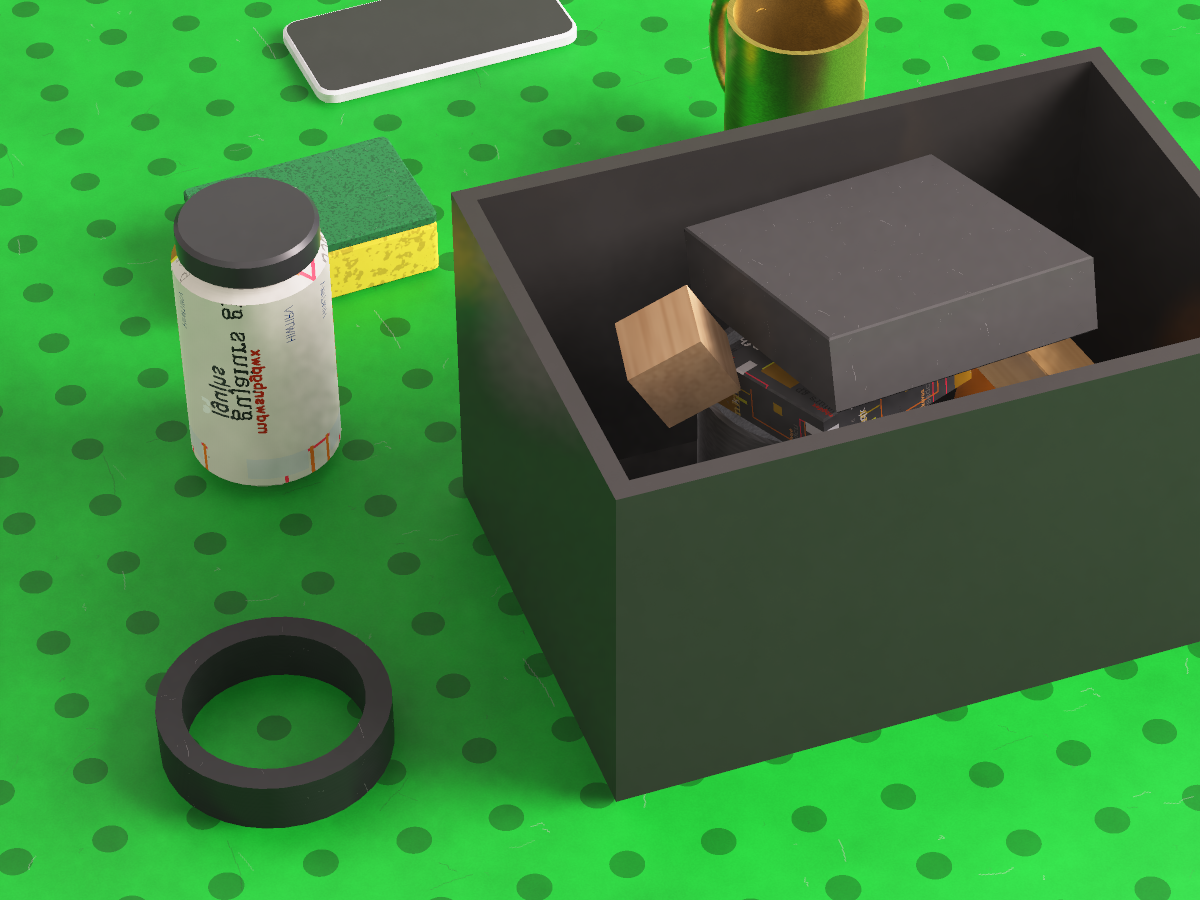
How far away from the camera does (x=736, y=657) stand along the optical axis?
1384 mm

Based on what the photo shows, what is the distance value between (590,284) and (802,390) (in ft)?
0.419

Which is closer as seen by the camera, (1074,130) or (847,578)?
(847,578)

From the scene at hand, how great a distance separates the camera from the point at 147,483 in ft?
5.114

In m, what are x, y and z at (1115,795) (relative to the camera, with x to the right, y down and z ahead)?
(0.212, 0.142, 1.417)

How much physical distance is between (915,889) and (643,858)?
0.110m

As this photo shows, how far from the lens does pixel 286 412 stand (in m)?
1.523

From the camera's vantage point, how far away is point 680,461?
61.57 inches

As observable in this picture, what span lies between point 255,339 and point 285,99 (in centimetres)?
31.2

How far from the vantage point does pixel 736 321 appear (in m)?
1.430

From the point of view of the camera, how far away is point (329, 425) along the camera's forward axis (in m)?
1.550

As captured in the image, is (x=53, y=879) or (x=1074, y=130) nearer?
(x=53, y=879)

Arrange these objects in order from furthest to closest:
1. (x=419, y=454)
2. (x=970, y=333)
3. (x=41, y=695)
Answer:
1. (x=419, y=454)
2. (x=41, y=695)
3. (x=970, y=333)

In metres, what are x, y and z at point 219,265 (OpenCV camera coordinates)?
(-0.162, -0.079, 1.468)

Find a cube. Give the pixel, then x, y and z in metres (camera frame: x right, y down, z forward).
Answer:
(677, 356), at (0.031, -0.038, 1.395)

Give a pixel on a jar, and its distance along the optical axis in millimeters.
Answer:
(256, 331), 1488 millimeters

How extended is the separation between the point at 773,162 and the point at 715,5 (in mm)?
246

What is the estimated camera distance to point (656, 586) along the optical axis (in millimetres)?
1340

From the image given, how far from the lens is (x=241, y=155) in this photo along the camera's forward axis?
1738 mm
